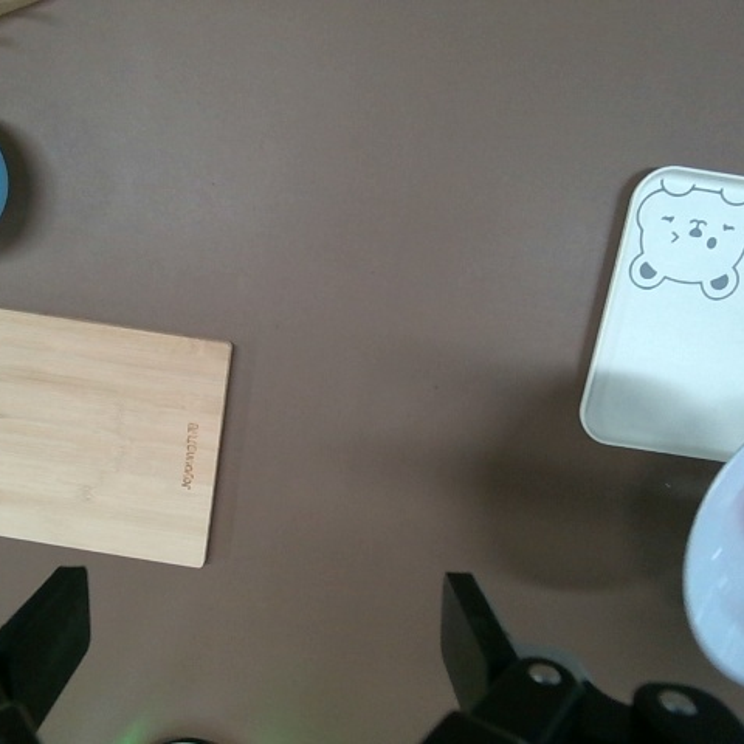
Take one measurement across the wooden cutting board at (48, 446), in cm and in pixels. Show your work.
Real size ~ 23.6 cm
Opposite edges: (35, 540), (67, 319)
Apparent size = sqrt((67 - 35)**2 + (540 - 319)**2) = 223 px
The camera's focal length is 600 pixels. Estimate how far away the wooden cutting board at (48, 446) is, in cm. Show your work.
Distance from the camera = focal length * real size / apparent size = 600 * 23.6 / 223 = 63.5 cm
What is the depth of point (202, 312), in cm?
58.8
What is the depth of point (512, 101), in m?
0.55
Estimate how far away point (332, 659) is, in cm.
65.2
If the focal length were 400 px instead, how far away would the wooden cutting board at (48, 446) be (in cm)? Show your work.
Distance from the camera = focal length * real size / apparent size = 400 * 23.6 / 223 = 42.3 cm
